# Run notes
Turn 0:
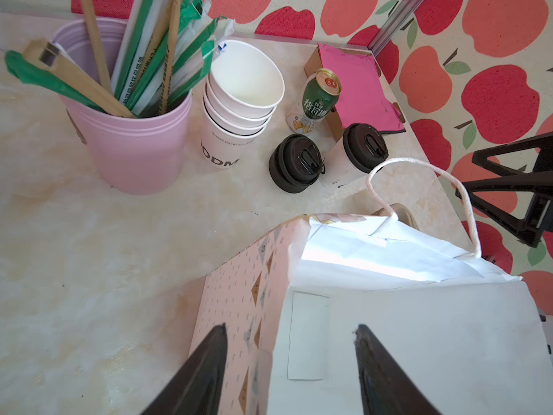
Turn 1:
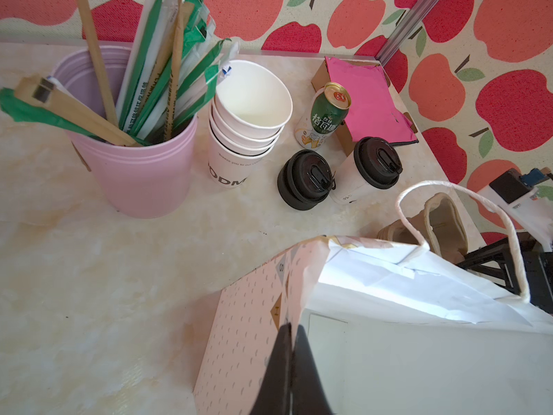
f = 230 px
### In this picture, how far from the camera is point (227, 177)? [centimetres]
About 34.6 centimetres.

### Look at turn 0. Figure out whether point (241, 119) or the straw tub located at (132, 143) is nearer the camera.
That's the straw tub located at (132, 143).

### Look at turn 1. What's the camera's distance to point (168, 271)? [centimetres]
Roughly 31.4 centimetres from the viewpoint.

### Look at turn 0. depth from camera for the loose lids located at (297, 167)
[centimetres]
Roughly 38.7 centimetres from the viewpoint.

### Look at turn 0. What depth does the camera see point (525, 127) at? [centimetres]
Somewhere near 53.0 centimetres.

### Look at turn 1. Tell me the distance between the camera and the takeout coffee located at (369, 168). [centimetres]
35.7 centimetres, roughly.

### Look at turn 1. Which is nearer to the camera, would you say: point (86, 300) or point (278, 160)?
Point (86, 300) is closer to the camera.

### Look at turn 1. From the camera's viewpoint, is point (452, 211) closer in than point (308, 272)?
No

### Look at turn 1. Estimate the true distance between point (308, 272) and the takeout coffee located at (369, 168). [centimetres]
About 30.3 centimetres apart.

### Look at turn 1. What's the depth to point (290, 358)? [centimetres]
About 7.4 centimetres from the camera.

